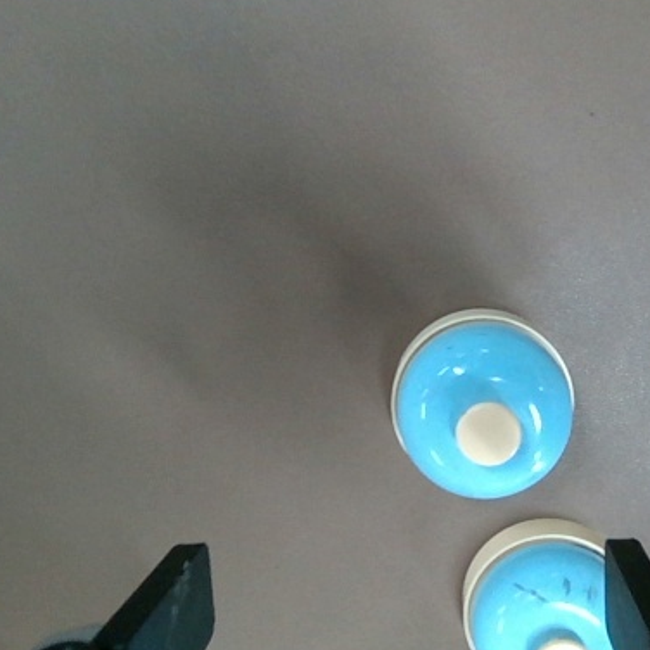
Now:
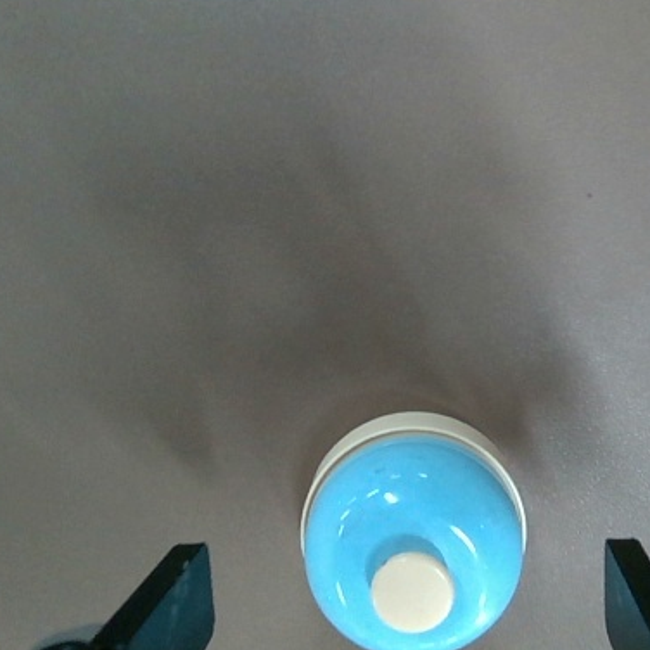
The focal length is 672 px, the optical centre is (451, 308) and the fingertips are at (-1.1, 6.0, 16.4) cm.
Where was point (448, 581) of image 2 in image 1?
[515, 421]
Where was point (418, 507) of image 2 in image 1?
[483, 372]
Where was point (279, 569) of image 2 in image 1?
[378, 451]
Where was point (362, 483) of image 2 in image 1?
[435, 364]
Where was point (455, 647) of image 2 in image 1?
[528, 483]
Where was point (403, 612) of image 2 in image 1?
[484, 450]
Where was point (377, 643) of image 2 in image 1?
[466, 485]
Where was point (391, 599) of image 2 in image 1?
[473, 440]
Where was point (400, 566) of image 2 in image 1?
[476, 414]
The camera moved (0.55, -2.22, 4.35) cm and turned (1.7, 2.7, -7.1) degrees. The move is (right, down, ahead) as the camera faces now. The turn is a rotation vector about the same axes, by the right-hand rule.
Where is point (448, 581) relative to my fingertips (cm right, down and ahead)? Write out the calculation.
Match in image 1: (515, 421)
Lens distortion: small
Without the rotation = (515, 421) rotated by (-1.7, -2.7, 7.1) degrees = (468, 446)
Parallax in y = 446 − 581 = -135 px
Pixels from centre = 446 − 308 = 138 px
Depth = (focal length × move down − pixels from centre × move ahead) ÷ parallax = (672 × (-2.22) − 138 × 4.35) ÷ (-135) = (-1491.84 − 600.3) ÷ (-135) = -2092.14 ÷ (-135) = 15.5 cm
Right of the camera = (x − centre x) × depth ÷ focal length = (448 − 451) × 15.5 ÷ 672 = -0.1 cm
Down from the camera = (y − centre y) × depth ÷ focal length = (581 − 308) × 15.5 ÷ 672 = 6.3 cm
From the fingertips = (right, down, depth) − fingertips = (-0.1, 6.3, 15.5) − (-1.1, 6.0, 16.4) = (1.0, 0.3, -0.9) cm
If I closed now, would that point be between the fingertips? yes
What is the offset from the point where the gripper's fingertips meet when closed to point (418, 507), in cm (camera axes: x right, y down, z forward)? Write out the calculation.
Match in image 1: (483, 372)
Lens distortion: small
Without the rotation = (483, 372) rotated by (-1.7, -2.7, 7.1) degrees = (442, 394)
Parallax in y = 394 − 507 = -113 px
Pixels from centre = 394 − 308 = 86 px
Depth = (focal length × move down − pixels from centre × move ahead) ÷ parallax = (672 × (-2.22) − 86 × 4.35) ÷ (-113) = (-1491.84 − 374.1) ÷ (-113) = -1865.94 ÷ (-113) = 16.5 cm
Right of the camera = (x − centre x) × depth ÷ focal length = (418 − 451) × 16.5 ÷ 672 = -0.8 cm
Down from the camera = (y − centre y) × depth ÷ focal length = (507 − 308) × 16.5 ÷ 672 = 4.9 cm
From the fingertips = (right, down, depth) − fingertips = (-0.8, 4.9, 16.5) − (-1.1, 6.0, 16.4) = (0.3, -1.1, 0.1) cm
If I closed now, would that point be between the fingertips? maybe
